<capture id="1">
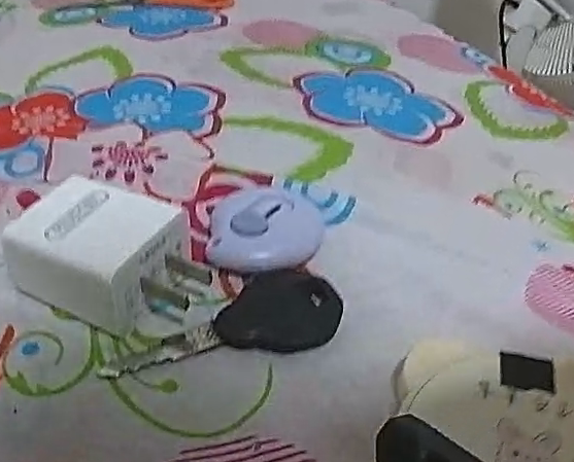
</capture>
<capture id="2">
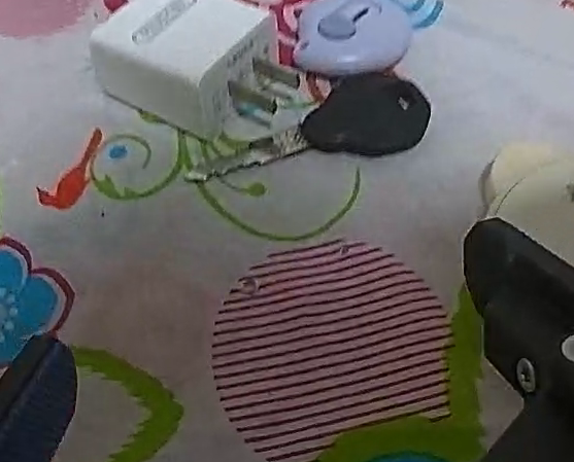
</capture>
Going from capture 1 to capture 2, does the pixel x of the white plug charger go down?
No
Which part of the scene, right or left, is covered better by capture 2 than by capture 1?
Left
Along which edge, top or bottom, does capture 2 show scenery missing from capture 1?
Bottom
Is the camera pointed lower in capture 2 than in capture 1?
Yes
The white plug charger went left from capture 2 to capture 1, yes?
Yes
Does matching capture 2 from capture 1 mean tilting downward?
Yes
